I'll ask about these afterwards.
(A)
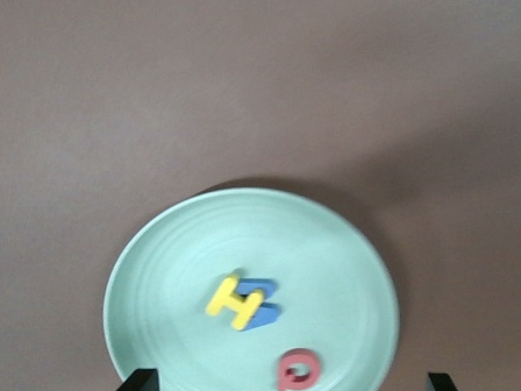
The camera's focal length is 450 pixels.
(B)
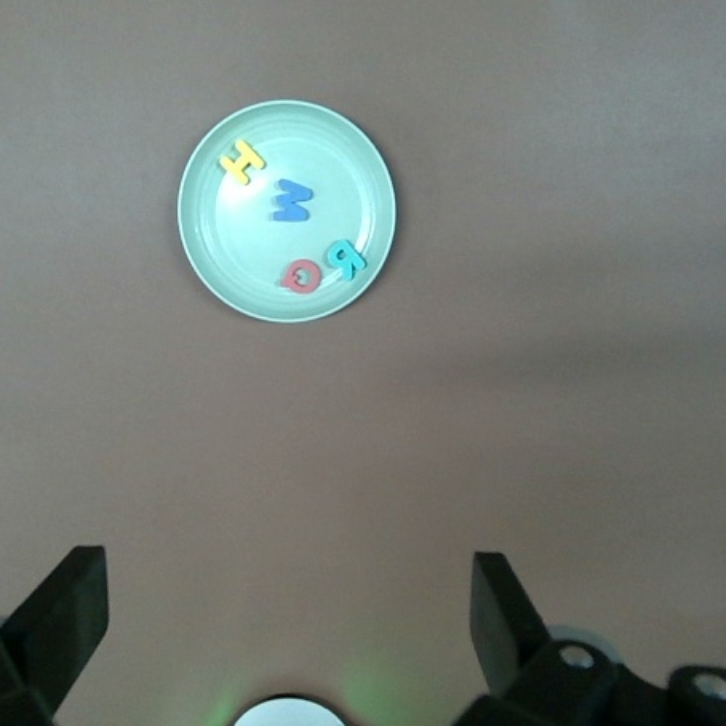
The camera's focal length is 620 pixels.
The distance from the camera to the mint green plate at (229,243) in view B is 591 millimeters.
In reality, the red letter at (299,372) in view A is 32 millimeters wide.
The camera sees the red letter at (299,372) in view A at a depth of 342 millimeters.
